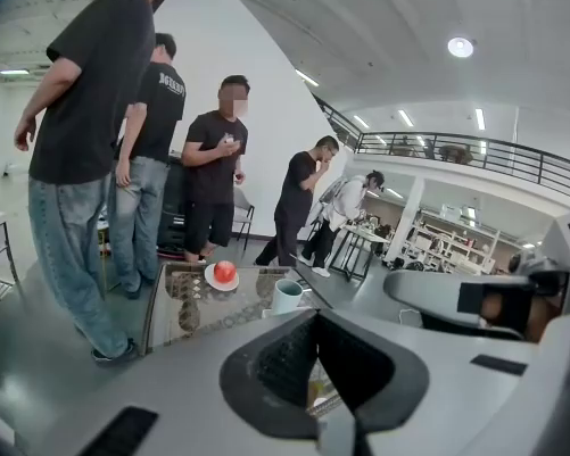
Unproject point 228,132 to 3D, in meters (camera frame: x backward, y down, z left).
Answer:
(-1.092, -0.653, 0.406)

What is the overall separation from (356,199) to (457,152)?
398.4 cm

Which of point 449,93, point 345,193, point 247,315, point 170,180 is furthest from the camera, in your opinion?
point 449,93

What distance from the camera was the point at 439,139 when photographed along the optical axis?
10.471 feet

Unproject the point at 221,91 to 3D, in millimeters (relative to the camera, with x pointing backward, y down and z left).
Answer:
(-951, -893, 449)

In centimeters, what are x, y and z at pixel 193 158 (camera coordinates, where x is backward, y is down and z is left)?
(-98.8, -42.4, 57.2)

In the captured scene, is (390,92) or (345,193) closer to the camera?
(345,193)

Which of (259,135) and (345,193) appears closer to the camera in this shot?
(345,193)

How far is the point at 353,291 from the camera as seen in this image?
2.112 metres

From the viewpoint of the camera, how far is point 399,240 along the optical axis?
3751mm

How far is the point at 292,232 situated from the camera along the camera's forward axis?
1.542 metres

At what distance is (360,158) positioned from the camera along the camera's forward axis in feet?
15.852

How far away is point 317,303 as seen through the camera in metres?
0.652

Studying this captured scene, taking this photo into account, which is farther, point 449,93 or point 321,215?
point 449,93

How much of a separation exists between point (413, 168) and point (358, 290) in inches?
139.62

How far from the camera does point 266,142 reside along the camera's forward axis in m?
2.414

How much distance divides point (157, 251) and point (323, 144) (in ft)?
6.217

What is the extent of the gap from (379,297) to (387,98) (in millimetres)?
6111

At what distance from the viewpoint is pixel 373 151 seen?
4.881 metres

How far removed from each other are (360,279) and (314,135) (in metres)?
2.554

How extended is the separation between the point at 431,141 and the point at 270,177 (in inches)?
180.08

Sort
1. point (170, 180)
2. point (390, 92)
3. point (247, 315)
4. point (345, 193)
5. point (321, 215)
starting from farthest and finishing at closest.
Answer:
point (390, 92) > point (321, 215) > point (345, 193) > point (170, 180) > point (247, 315)

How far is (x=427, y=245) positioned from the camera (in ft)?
10.621
